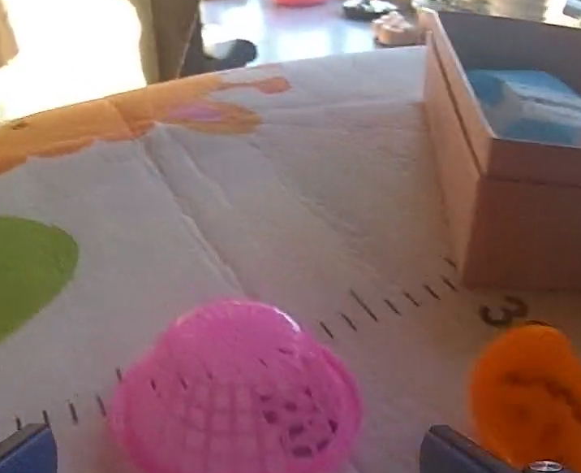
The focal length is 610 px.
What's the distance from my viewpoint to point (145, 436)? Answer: 185 millimetres
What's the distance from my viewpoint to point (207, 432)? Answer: 183 millimetres
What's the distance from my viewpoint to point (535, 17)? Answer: 1855 millimetres
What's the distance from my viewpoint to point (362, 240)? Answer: 283 millimetres
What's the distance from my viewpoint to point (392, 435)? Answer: 193 millimetres
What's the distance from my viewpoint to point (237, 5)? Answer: 2810 millimetres
